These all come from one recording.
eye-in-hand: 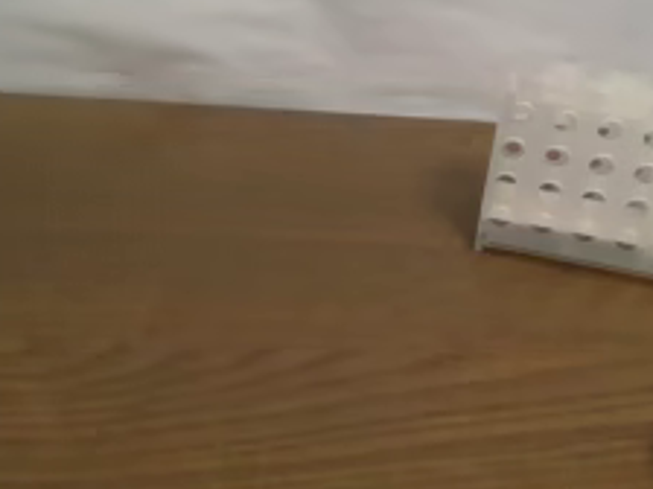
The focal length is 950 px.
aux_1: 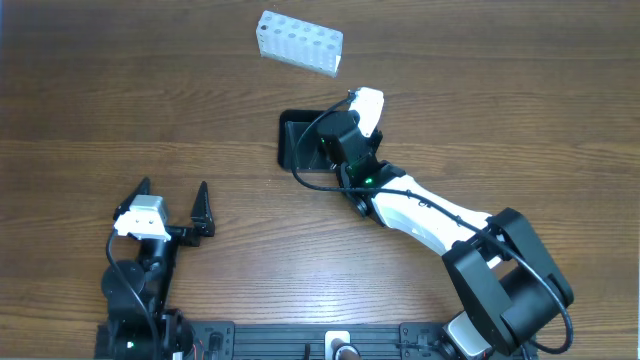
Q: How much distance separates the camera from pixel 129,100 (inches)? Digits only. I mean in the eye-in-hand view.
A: 24.9
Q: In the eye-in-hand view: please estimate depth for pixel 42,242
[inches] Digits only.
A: 18.8
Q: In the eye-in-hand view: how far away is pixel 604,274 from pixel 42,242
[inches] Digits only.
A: 11.3
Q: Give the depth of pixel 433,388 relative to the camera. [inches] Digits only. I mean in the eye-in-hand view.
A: 15.8
